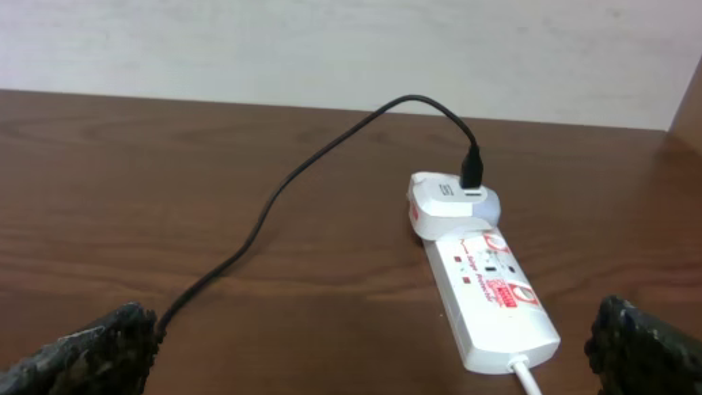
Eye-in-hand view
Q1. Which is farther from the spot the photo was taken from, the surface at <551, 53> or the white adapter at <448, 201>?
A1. The surface at <551, 53>

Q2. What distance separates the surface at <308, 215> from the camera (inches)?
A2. 16.2 in

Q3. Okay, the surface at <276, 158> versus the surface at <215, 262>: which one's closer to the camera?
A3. The surface at <215, 262>

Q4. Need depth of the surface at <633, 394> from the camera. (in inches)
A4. 3.2 in

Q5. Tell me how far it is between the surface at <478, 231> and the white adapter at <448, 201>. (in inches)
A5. 1.6 in

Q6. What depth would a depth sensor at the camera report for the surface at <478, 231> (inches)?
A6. 14.1 in

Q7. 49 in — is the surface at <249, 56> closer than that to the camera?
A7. Yes

